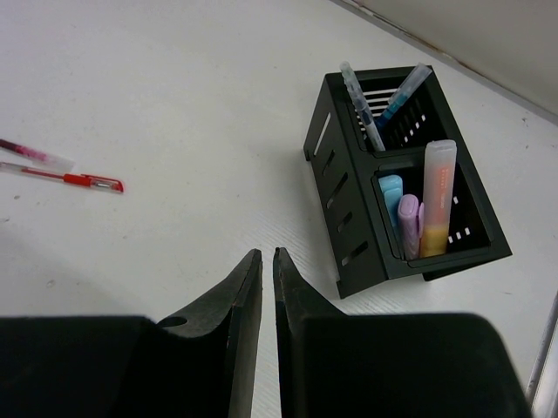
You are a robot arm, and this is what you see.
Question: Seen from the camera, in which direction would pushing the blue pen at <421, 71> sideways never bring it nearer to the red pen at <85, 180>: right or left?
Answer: right

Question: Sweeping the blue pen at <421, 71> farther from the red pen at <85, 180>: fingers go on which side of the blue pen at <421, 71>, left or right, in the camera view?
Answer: left

